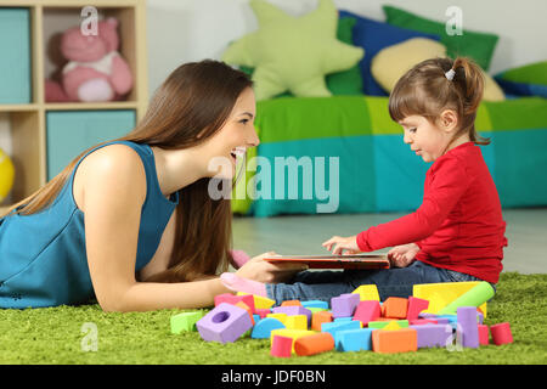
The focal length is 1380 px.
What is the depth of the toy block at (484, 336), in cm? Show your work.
Edges: (483, 324), (484, 345)
True size ≈ 3.3 cm
Size in the image = √((484 - 483)² + (345 - 324)²) = 21 px
Distance from the camera = focal length · true size / size in the image = 1380 · 3.3 / 21 = 216.9 cm
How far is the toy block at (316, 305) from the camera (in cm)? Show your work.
Edges: (301, 303), (329, 305)
True size ≈ 4.9 cm
Size in the image = √((329 - 301)² + (305 - 303)²) = 28 px
Distance from the camera = focal length · true size / size in the image = 1380 · 4.9 / 28 = 241.5 cm
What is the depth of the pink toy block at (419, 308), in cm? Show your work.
Edges: (411, 296), (411, 322)
True size ≈ 4.2 cm
Size in the image = 322 - 296 = 26 px
Distance from the camera = focal length · true size / size in the image = 1380 · 4.2 / 26 = 222.9 cm
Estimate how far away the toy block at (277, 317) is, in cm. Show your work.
Edges: (267, 314), (285, 321)
True size ≈ 3.2 cm
Size in the image = √((285 - 267)² + (321 - 314)²) = 19 px
Distance from the camera = focal length · true size / size in the image = 1380 · 3.2 / 19 = 232.4 cm
